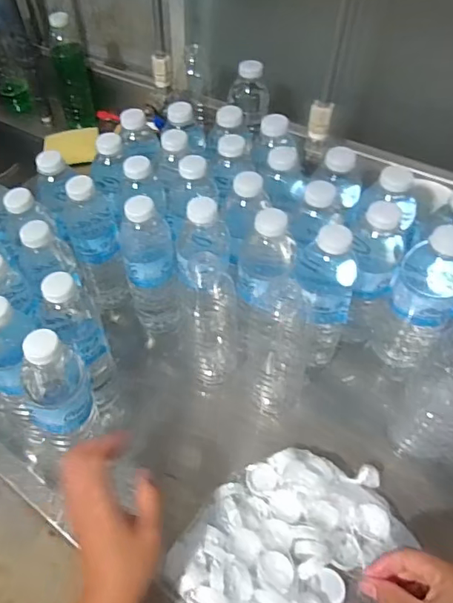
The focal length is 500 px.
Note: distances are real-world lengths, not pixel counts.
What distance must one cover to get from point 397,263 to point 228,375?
23.5 centimetres

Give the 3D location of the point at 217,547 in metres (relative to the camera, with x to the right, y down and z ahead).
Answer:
(-0.013, 0.228, 0.489)

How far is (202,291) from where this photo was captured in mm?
590

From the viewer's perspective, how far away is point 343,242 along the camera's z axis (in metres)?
0.488

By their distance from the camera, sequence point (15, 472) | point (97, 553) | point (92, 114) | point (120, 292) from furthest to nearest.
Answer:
point (92, 114)
point (120, 292)
point (15, 472)
point (97, 553)

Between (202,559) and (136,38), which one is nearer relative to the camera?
(202,559)

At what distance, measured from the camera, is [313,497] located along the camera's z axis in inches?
20.31

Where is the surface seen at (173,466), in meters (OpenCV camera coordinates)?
(-0.067, 0.190, 0.594)

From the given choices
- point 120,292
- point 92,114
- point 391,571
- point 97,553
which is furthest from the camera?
point 92,114

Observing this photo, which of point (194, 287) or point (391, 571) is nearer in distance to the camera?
point (391, 571)

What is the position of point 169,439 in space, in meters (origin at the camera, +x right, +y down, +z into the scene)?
(-0.072, 0.162, 0.602)

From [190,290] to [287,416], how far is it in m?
0.185

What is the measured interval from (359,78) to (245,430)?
0.521 m

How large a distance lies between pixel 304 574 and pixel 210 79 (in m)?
0.735

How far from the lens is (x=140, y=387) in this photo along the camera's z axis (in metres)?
0.619

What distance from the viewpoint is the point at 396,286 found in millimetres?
555

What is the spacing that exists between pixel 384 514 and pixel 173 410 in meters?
0.241

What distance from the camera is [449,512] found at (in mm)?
551

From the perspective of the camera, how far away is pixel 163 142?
57.8 centimetres

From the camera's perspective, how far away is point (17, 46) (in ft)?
2.673

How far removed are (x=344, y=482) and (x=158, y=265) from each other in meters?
0.293

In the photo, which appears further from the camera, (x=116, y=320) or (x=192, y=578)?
(x=116, y=320)

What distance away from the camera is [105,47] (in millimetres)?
997
